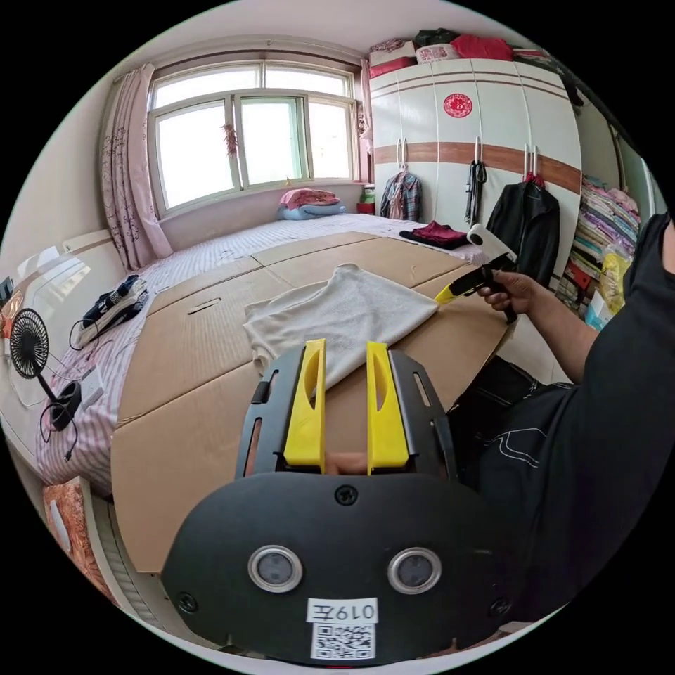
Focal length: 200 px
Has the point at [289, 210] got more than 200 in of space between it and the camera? No.
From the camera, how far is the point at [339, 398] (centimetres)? 32.4 cm.
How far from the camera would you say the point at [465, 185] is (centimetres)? 172.2 cm.
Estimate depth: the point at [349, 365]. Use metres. 0.354 m.
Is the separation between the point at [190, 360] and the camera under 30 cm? No.
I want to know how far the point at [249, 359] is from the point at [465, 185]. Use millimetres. 3011 mm.
